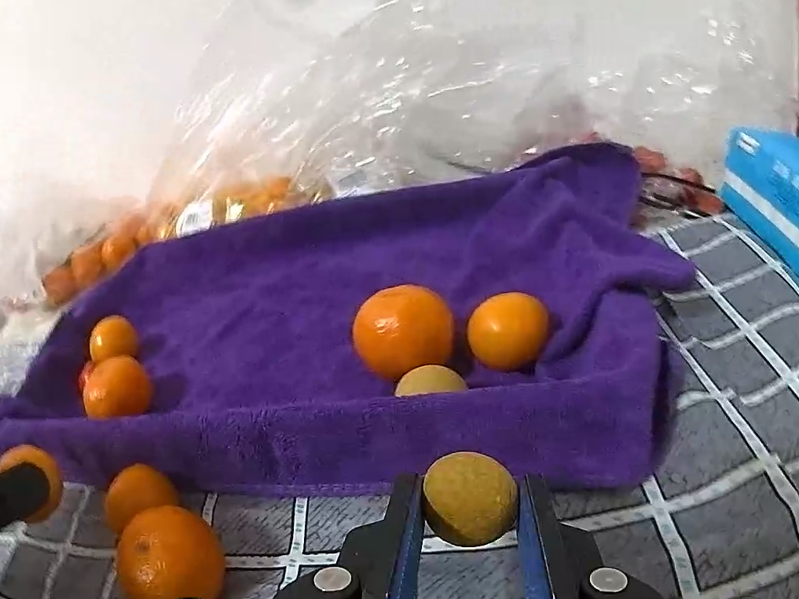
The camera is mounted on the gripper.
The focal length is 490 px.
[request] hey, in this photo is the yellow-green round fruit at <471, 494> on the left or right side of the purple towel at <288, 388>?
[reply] right
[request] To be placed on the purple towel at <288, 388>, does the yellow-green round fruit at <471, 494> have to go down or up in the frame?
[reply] up
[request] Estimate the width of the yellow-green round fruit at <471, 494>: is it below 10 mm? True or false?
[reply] False
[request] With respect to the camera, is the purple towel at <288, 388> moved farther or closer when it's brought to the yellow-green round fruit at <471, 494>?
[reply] closer
